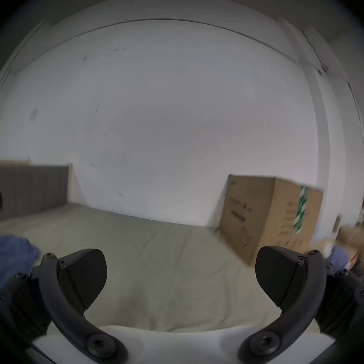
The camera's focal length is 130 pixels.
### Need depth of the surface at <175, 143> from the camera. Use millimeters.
1107 mm

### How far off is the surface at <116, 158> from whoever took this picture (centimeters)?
108.1 cm

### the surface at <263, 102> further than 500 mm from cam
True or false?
true

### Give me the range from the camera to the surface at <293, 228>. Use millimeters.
575 mm

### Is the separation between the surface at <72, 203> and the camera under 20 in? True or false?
false

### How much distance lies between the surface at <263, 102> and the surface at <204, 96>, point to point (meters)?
0.681 m

